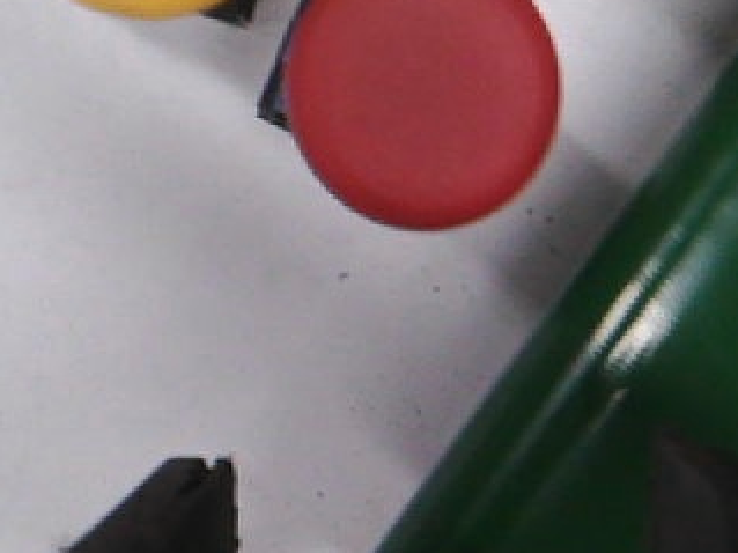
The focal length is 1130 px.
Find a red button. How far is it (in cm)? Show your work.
Position in the image: (422, 72)
Edges: (285, 86), (558, 86)
Apparent size = 558 - 285 = 273 px
Physical size ≈ 3.7 cm
Depth = focal length · physical size / apparent size = 1130 · 3.7 / 273 = 15.3 cm
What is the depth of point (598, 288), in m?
0.173
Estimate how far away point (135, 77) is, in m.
0.218
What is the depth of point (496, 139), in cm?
15.5
